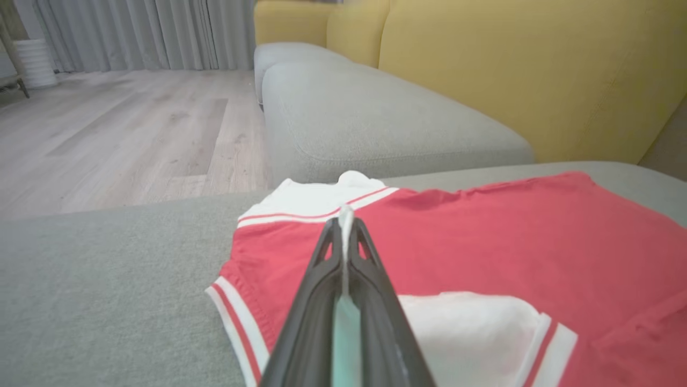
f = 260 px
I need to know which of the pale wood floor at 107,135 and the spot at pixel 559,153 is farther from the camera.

The pale wood floor at 107,135.

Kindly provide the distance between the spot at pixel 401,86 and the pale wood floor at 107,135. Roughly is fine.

About 58 inches.

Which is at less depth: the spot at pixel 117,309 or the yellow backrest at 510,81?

The spot at pixel 117,309.

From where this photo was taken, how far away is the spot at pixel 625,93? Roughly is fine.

About 19 inches.

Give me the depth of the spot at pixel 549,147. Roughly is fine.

About 24 inches.

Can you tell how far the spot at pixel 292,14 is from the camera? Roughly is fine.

About 85 inches.

